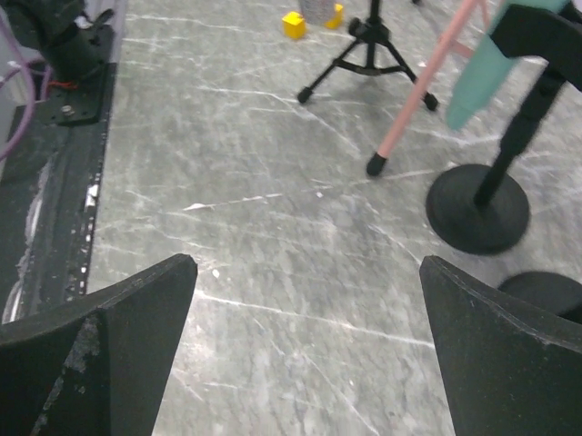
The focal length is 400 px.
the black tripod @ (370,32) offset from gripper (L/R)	right 6 cm
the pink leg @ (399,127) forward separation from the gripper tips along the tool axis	26 cm
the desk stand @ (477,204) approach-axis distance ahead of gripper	20 cm
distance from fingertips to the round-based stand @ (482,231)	31 cm
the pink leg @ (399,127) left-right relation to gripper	right
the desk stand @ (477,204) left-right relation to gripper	right
